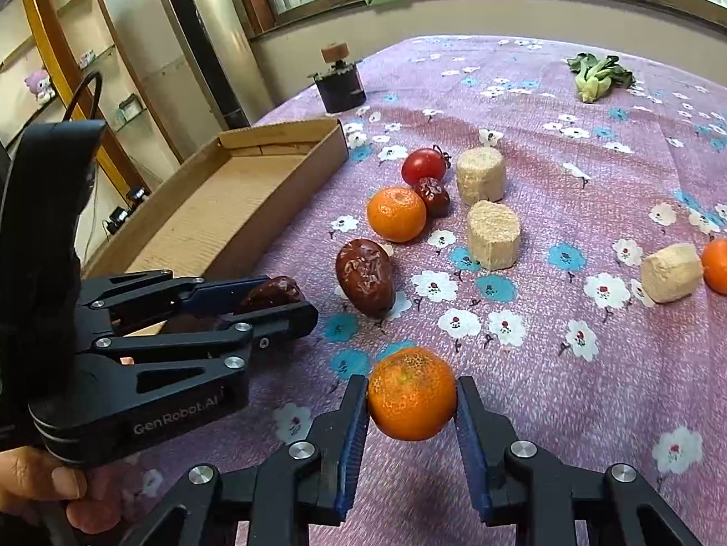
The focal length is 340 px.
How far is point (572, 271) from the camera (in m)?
0.174
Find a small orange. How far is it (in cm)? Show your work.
Location: (410, 397)
Endpoints: (368, 394), (455, 394)
Span in pixels = 455 - 368 = 87 px
True span ≈ 2.9 cm
Distance = focal length * true span / span in pixels = 340 * 2.9 / 87 = 11.3 cm
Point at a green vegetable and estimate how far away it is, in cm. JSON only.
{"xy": [595, 76], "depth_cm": 29.9}
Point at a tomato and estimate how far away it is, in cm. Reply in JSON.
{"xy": [426, 161], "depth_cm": 23.0}
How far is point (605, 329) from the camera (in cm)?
15.3
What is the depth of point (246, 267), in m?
0.227
